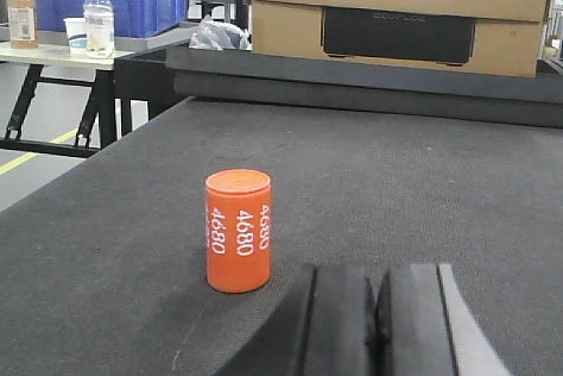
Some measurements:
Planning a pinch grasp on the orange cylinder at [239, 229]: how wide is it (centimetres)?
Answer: 4 cm or so.
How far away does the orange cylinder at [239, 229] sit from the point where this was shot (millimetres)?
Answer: Roughly 408 mm from the viewpoint.
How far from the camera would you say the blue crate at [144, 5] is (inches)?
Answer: The depth is 60 in.
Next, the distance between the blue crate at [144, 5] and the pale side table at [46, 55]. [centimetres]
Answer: Looks like 26 cm.
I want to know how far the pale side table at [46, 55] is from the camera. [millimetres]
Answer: The pale side table at [46, 55] sits about 1420 mm away.
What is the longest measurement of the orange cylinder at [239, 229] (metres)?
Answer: It's 0.09 m long.
